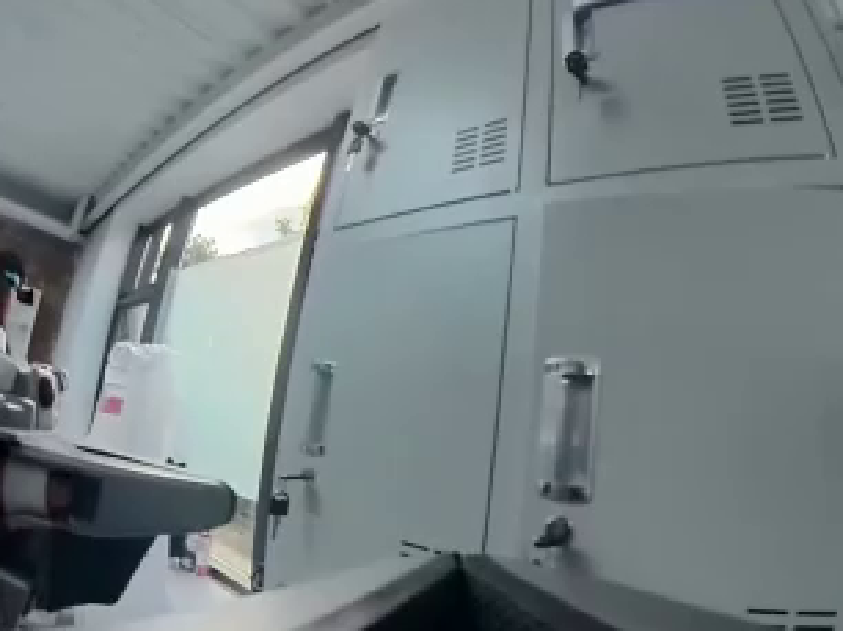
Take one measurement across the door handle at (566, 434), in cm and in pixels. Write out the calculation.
Actual size ≈ 11.4 cm
Edges: (563, 503), (571, 357)
Size in the image = √((571 - 563)² + (503 - 357)²) = 146 px
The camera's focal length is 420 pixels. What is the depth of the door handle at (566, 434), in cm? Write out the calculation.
Depth = focal length · actual size / size in the image = 420 · 11.4 / 146 = 32.8 cm
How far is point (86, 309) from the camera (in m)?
2.70
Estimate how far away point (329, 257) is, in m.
0.51
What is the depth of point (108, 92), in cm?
187.9
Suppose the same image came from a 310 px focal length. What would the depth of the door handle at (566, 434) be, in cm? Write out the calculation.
Depth = focal length · actual size / size in the image = 310 · 11.4 / 146 = 24.2 cm
